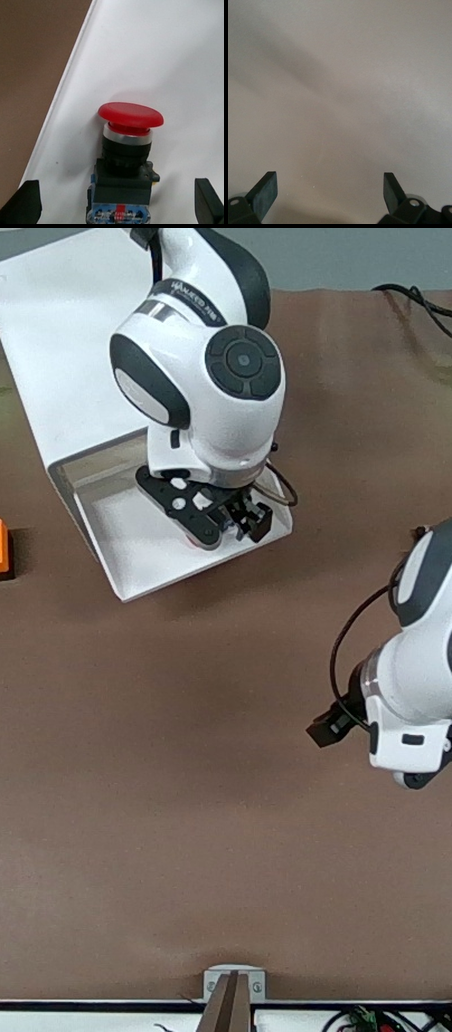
Q1. is the gripper right of the pulled-out shallow white plastic drawer near <221, 80>
A1. no

Q2. Is the pulled-out shallow white plastic drawer near <221, 80> higher or lower than the gripper's aim point in the wrist camera, and by what distance? A rough figure will do. Tell me briefly.
A2. It's 62 mm up.

